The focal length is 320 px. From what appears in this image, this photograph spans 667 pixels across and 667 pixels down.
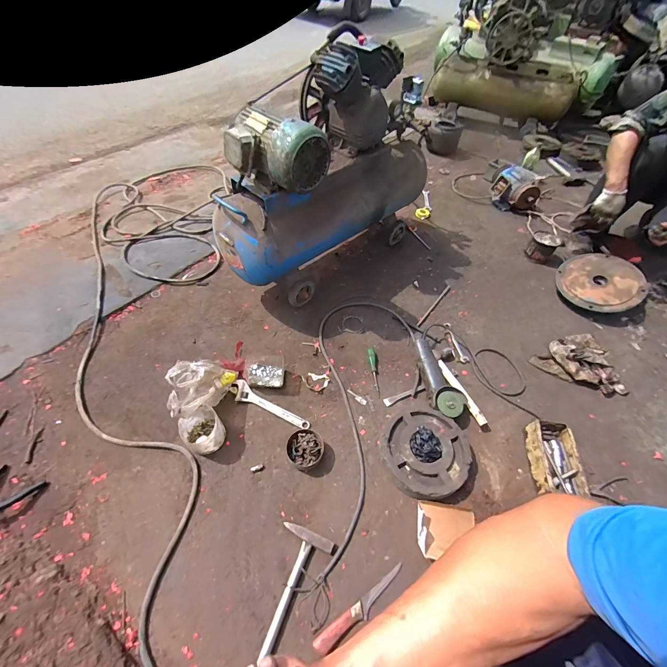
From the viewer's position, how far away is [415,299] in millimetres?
1377

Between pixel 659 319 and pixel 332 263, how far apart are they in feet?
4.61

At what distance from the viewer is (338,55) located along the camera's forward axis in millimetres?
974

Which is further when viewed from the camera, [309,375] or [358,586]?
[309,375]

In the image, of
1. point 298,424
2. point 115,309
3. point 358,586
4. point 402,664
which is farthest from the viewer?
point 115,309

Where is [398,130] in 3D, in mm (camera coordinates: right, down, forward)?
(274, -854, 1363)

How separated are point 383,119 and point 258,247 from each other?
0.69 m

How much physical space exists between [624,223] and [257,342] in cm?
203.3

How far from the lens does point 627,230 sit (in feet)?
5.72

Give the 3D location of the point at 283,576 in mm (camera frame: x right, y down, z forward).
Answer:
(-118, 571, 760)

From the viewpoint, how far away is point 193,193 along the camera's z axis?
1805 millimetres

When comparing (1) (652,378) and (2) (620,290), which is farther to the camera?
(2) (620,290)

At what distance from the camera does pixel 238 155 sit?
887mm

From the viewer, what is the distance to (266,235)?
3.223 feet

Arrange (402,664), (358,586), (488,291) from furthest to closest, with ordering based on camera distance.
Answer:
(488,291) → (358,586) → (402,664)

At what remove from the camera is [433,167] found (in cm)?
229.9

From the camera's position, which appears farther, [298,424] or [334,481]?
[298,424]

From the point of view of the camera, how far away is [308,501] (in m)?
0.86

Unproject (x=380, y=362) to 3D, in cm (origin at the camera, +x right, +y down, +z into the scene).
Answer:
(16.8, 10.4, 116.5)

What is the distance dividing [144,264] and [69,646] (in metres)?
1.22

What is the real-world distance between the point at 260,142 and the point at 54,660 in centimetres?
122.2

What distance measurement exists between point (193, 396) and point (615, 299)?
162.8 centimetres

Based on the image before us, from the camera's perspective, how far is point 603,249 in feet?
5.09
